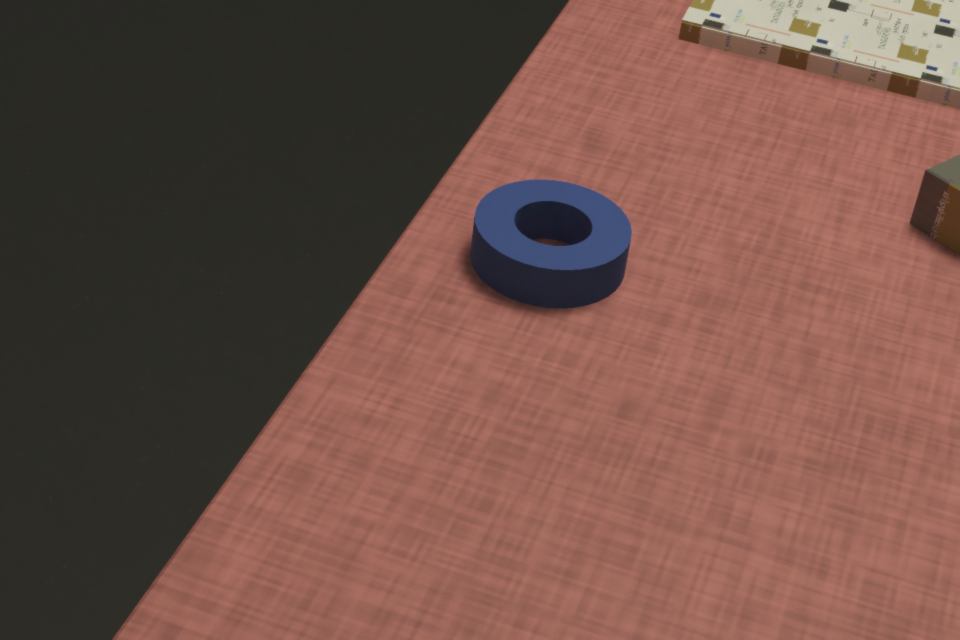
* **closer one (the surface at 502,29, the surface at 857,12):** the surface at 857,12
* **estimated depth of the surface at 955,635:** 58 centimetres
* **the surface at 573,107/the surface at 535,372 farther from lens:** the surface at 573,107
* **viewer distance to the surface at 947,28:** 91 centimetres
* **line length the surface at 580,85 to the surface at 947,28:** 21 centimetres
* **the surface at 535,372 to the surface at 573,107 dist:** 20 centimetres
